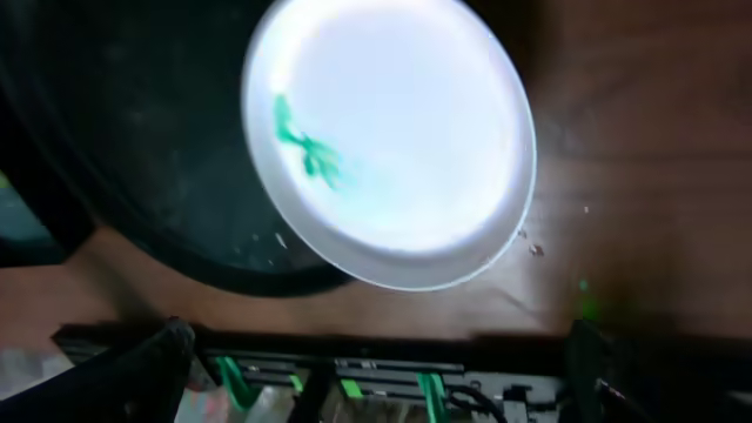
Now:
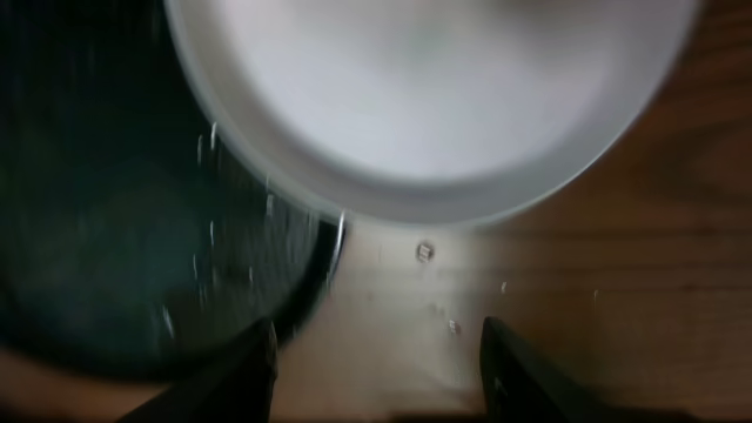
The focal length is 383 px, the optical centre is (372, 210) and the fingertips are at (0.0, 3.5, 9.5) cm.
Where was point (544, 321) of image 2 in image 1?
[625, 243]
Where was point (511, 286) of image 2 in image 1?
[594, 207]
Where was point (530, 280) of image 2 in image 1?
[611, 202]
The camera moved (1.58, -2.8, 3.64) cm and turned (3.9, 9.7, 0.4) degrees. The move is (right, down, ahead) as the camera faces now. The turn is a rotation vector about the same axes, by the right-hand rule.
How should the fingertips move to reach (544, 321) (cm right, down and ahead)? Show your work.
Match in image 1: (625, 243)
Lens distortion: small
Without the rotation = (625, 243) rotated by (-3.9, -9.7, -0.4) degrees = (542, 264)
Parallax in y = 264 − 321 = -57 px
Pixels from centre = 264 − 210 = 54 px
Depth = (focal length × move down − pixels from centre × move ahead) / parallax = (383 × (-2.8) − 54 × 3.64) / (-57) = (-1072.4 − 196.56) / (-57) = -1268.96 / (-57) = 22.3 cm
Right of the camera = (x − centre x) × depth / focal length = (544 − 372) × 22.3 / 383 = 10.0 cm
Down from the camera = (y − centre y) × depth / focal length = (321 − 210) × 22.3 / 383 = 6.5 cm
Offset = (right, down, depth) − fingertips = (10.0, 6.5, 22.3) − (0.0, 3.5, 9.5) = (10.0, 3.0, 12.8) cm
Would closing now pinch that exact spot? no
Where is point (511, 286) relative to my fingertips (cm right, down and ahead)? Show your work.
Match in image 1: (594, 207)
Lens distortion: small
Without the rotation = (594, 207) rotated by (-3.9, -9.7, -0.4) degrees = (515, 231)
Parallax in y = 231 − 286 = -55 px
Pixels from centre = 231 − 210 = 21 px
Depth = (focal length × move down − pixels from centre × move ahead) / parallax = (383 × (-2.8) − 21 × 3.64) / (-55) = (-1072.4 − 76.44) / (-55) = -1148.84 / (-55) = 20.9 cm
Right of the camera = (x − centre x) × depth / focal length = (511 − 372) × 20.9 / 383 = 7.6 cm
Down from the camera = (y − centre y) × depth / focal length = (286 − 210) × 20.9 / 383 = 4.1 cm
Offset = (right, down, depth) − fingertips = (7.6, 4.1, 20.9) − (0.0, 3.5, 9.5) = (7.6, 0.6, 11.4) cm
Would closing now pinch that exact spot? no
